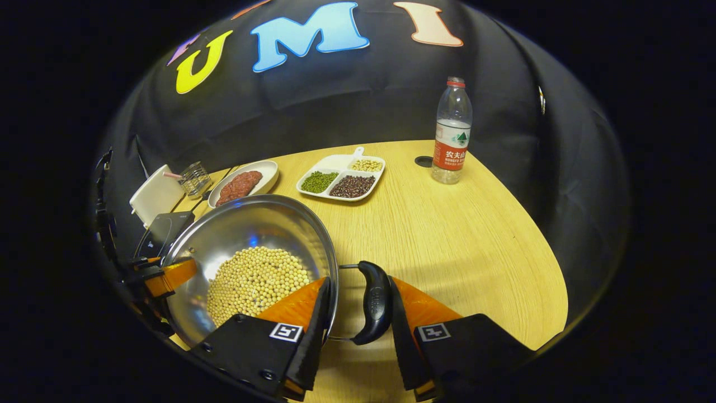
What's the distance from my viewpoint to the spot at <279, 113>?
Options: 44 centimetres | 7 centimetres | 24 centimetres | 13 centimetres
Answer: 44 centimetres
Guess how far the steel pot at <251, 221> is from the lens.
Options: 15 centimetres | 23 centimetres
Answer: 23 centimetres
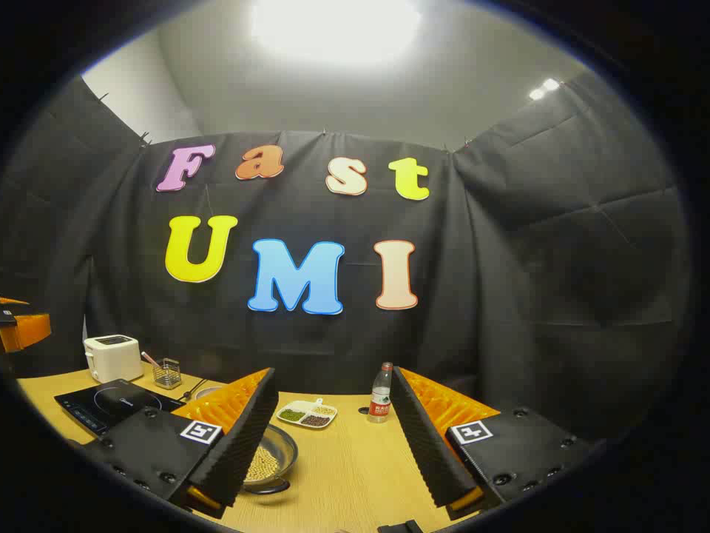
What's the distance from my viewpoint to the spot at <155, 166>?
Options: 131 centimetres | 36 centimetres | 85 centimetres | 55 centimetres
Answer: 85 centimetres
Guess how far the spot at <238, 178> is from the lens.
Options: 190 centimetres | 378 centimetres | 96 centimetres
Answer: 96 centimetres
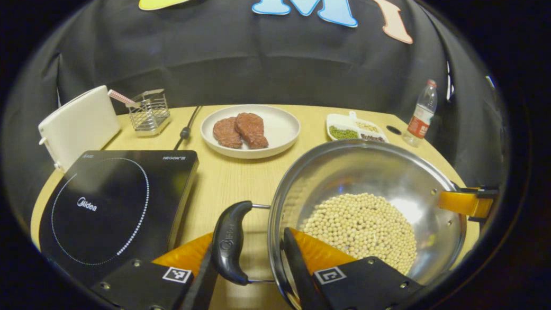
What's the distance from my viewpoint to the steel pot at <366, 170>?
Options: 37 centimetres | 23 centimetres | 59 centimetres
Answer: 23 centimetres
Guess how far the white plate at <281, 128> is from the lens.
Options: 68 centimetres | 39 centimetres
Answer: 39 centimetres
